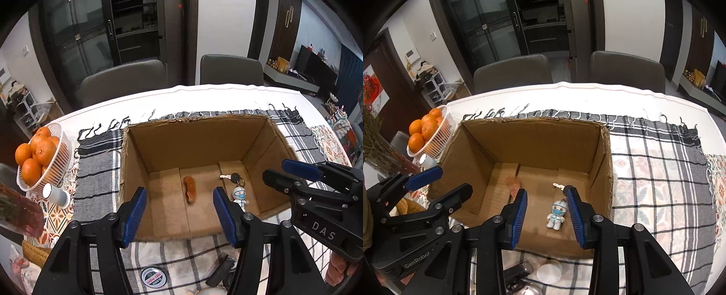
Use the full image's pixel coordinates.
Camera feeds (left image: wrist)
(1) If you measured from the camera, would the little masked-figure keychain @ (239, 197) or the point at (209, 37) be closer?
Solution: That's the little masked-figure keychain @ (239, 197).
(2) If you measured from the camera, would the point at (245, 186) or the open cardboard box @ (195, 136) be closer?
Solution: That's the open cardboard box @ (195, 136).
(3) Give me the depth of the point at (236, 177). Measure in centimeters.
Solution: The camera is 27.7 cm from the point at (236, 177).
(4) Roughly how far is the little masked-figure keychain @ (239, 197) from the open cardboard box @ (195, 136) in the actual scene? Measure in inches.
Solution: Looks like 5.5 in.
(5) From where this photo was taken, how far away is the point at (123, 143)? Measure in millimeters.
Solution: About 164 mm from the camera.
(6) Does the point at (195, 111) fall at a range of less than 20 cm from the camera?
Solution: No.
